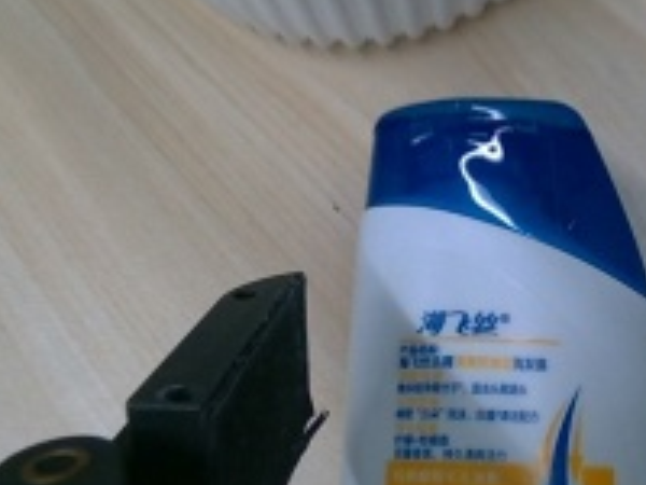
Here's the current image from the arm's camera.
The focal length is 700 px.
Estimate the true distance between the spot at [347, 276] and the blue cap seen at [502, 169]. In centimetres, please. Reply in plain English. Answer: A straight line from the spot at [347, 276] to the blue cap seen at [502, 169] would be 5.0 cm long.
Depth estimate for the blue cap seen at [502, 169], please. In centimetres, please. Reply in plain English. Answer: Relative to the camera, the blue cap seen at [502, 169] sits at a depth of 11.8 cm.
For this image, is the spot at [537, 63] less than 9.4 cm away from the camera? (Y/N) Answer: N
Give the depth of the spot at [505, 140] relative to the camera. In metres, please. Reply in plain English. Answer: In camera coordinates, the spot at [505, 140] has a depth of 0.121 m.
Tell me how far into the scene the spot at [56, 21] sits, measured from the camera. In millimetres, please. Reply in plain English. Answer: The range from the camera to the spot at [56, 21] is 203 mm.
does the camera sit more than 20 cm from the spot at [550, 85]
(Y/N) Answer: N
